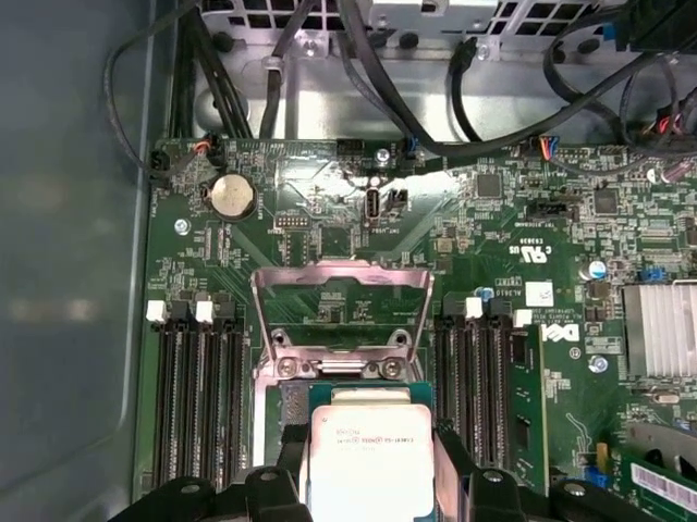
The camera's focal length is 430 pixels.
Which of the point at column 60, row 108 and the point at column 96, row 360 is at the front, depth-wise?
Answer:
point at column 60, row 108
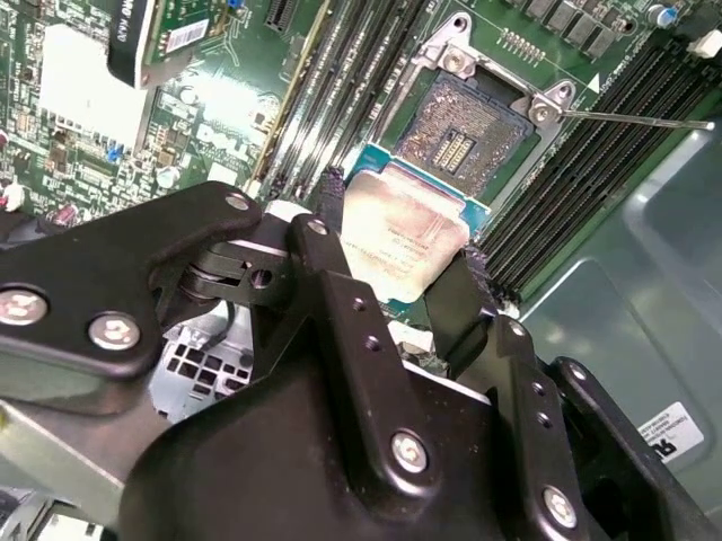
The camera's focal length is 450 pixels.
Which of the point at column 129, row 143 and the point at column 399, row 224 is at the front, depth-wise?
Answer:
point at column 399, row 224
